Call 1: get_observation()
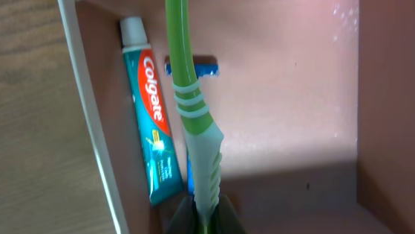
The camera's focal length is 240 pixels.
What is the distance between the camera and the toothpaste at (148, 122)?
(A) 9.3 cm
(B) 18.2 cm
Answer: (B)
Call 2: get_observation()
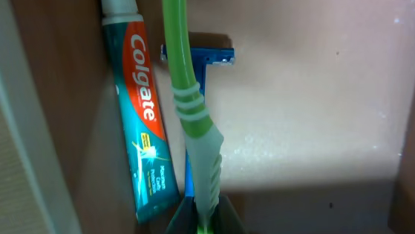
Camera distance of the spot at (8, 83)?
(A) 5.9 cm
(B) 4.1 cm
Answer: (A)
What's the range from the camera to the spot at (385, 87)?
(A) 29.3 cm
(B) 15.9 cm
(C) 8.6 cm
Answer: (B)
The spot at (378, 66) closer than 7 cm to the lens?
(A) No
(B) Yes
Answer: (A)
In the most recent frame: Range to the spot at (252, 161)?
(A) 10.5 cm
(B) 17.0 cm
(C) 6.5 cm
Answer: (B)
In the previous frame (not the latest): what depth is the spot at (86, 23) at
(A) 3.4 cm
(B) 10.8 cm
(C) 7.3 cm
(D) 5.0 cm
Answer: (B)
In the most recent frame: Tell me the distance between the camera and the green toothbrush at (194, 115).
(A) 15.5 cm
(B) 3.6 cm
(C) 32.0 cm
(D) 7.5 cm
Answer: (D)
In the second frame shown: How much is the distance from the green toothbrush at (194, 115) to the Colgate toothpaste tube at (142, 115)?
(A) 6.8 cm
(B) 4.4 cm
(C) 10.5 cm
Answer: (A)
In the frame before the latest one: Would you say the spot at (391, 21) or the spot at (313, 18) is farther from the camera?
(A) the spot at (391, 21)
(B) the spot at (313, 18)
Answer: (B)
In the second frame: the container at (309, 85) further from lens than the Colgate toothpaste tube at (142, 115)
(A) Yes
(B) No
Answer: (A)
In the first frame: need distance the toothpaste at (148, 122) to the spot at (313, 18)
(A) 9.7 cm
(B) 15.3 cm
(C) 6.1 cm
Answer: (B)
